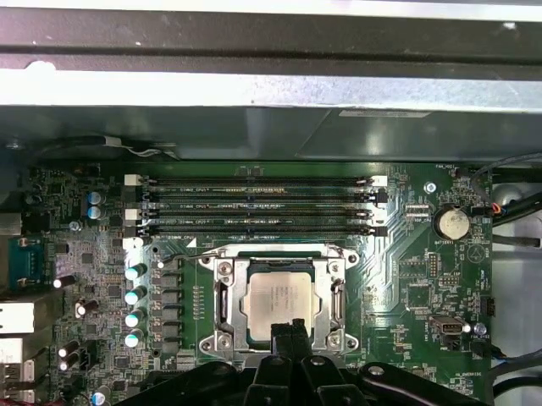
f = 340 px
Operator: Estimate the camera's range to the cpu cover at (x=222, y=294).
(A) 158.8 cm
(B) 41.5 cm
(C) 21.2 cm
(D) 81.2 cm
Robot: C
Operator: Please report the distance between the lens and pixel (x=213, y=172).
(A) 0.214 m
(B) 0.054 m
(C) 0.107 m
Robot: A
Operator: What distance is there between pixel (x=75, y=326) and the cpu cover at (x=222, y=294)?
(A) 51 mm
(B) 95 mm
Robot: B
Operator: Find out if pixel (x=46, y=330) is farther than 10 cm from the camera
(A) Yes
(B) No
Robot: A
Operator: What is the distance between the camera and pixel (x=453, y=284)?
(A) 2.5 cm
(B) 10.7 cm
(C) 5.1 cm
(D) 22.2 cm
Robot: D
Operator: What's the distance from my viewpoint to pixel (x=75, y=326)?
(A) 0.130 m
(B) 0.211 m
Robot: B
